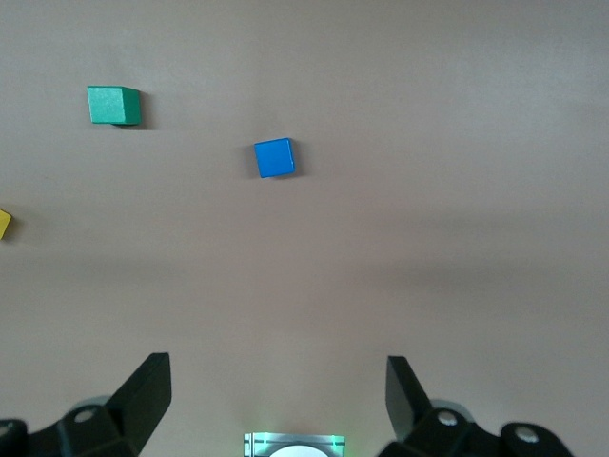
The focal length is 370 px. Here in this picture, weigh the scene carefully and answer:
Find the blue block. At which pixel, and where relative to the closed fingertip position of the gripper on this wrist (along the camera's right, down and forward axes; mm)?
(274, 157), offset (-35, -162, 357)

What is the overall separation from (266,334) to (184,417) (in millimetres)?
240

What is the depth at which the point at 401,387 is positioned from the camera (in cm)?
12.4

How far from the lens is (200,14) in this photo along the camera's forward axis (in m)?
0.52

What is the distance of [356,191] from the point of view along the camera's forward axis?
582 mm

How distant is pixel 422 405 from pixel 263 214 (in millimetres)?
495

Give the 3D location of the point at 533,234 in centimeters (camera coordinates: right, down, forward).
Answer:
(37.1, 0.8, 59.8)

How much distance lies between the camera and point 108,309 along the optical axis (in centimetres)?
63.4

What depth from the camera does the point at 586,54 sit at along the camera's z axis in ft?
1.74

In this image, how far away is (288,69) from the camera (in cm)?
53.6

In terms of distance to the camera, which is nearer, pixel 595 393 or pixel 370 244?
pixel 370 244

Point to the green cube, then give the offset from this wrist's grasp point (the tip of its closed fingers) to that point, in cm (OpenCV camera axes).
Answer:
(112, 106), offset (-25.5, -22.9, 33.6)

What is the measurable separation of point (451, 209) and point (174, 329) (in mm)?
511

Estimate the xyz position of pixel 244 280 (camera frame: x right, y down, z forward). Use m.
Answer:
(-0.106, 0.085, 0.620)

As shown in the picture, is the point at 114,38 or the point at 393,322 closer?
the point at 114,38

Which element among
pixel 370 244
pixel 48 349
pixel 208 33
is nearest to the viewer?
pixel 208 33

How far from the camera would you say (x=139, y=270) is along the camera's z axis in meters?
0.62

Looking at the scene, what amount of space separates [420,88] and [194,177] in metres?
0.37

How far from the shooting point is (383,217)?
1.941 feet
